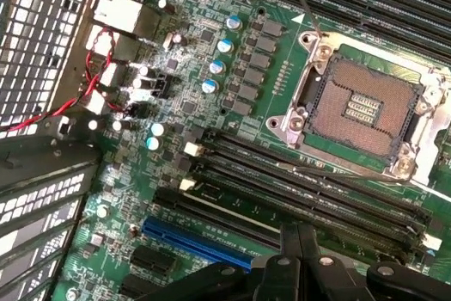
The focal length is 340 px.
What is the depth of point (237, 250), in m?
0.215
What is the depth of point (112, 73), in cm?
20.1
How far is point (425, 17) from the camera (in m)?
0.202
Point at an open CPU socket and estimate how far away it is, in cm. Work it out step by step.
Location: (362, 109)
Endpoints: (297, 84), (435, 137)
Apparent span = sqrt((435 - 297)^2 + (137 - 84)^2) = 148 px
Real span: about 8.6 cm
Depth = focal length * real span / apparent span = 340 * 8.6 / 148 = 19.8 cm
